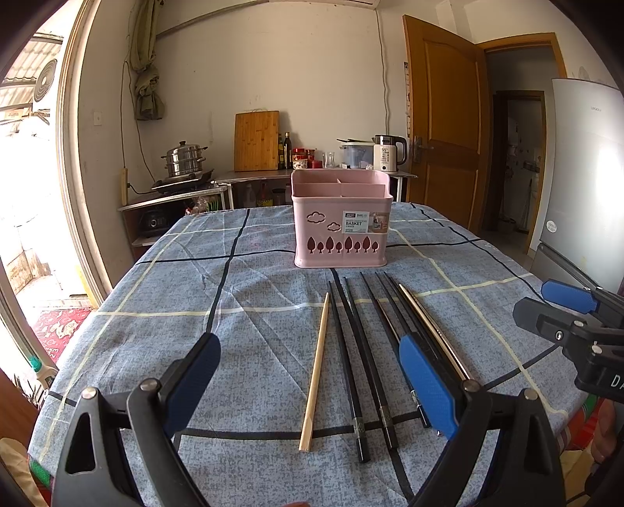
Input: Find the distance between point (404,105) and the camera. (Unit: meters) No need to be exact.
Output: 1.45
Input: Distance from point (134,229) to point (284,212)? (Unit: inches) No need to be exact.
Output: 49
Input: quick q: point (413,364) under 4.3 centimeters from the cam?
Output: no
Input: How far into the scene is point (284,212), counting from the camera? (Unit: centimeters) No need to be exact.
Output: 62
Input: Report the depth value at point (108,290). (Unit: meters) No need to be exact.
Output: 1.04
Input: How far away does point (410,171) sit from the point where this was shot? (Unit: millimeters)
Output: 1366
